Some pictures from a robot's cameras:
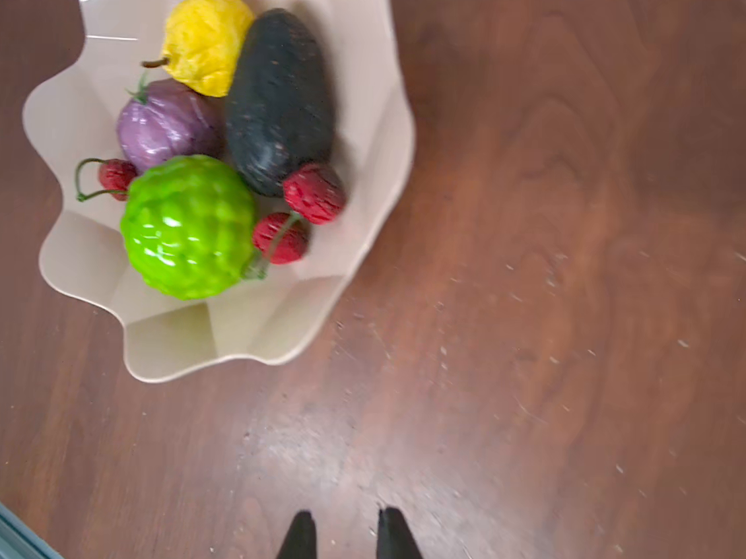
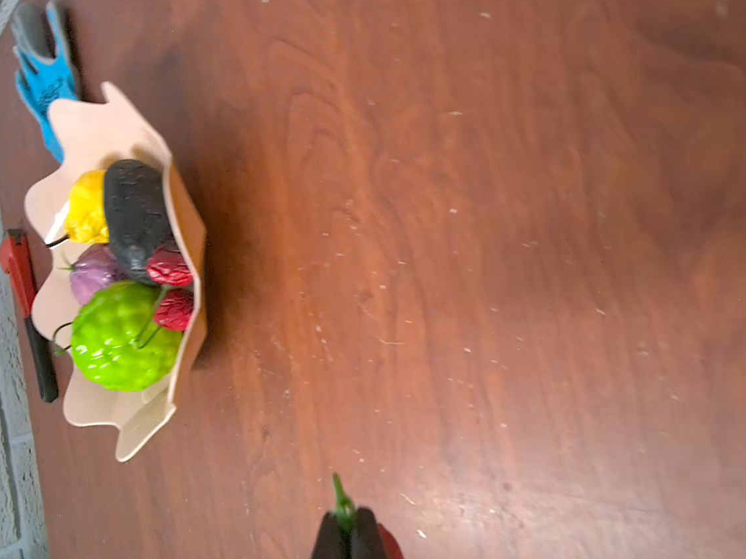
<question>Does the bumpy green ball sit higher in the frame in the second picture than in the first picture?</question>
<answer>no</answer>
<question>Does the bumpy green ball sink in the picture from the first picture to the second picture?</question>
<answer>yes</answer>
